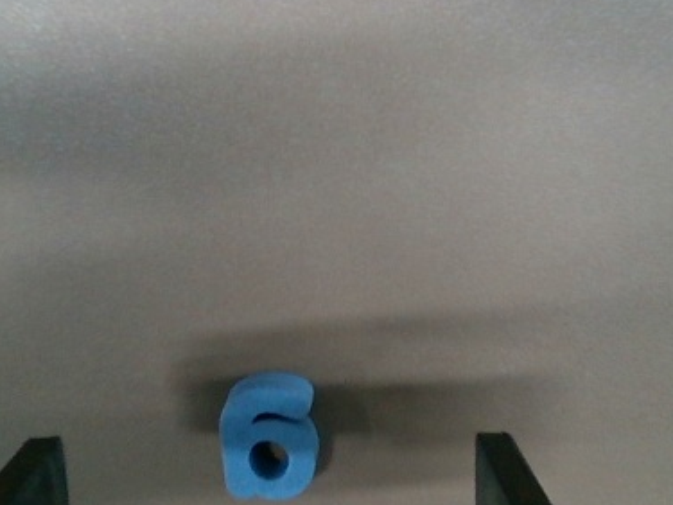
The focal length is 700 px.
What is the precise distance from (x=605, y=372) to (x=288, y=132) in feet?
0.31

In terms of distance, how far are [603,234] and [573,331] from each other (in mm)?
25

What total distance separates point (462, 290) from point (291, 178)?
0.157 feet

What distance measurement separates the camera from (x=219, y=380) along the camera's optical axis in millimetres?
180

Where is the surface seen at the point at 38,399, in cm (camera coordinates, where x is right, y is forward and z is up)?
(-7.9, 18.6, -3.9)

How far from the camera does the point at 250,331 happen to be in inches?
6.85

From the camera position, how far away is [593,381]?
17.2 cm

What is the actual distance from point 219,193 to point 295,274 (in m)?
0.03

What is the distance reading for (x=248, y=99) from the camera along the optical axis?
15.3cm

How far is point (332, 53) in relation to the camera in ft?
0.48

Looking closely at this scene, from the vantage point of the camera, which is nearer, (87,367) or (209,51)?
(209,51)

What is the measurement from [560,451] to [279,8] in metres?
0.13

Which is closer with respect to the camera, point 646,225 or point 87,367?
point 646,225

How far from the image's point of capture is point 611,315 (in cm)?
16.6

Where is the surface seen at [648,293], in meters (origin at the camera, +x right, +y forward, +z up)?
(0.072, 0.163, -0.009)

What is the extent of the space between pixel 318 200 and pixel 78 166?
0.06 metres

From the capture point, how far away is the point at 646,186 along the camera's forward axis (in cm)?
15.4

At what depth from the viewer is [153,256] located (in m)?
0.17

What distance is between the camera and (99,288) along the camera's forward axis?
17.3cm

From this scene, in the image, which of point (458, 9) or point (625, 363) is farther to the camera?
point (625, 363)

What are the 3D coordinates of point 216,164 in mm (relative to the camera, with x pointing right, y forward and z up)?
(-28, 159, 20)
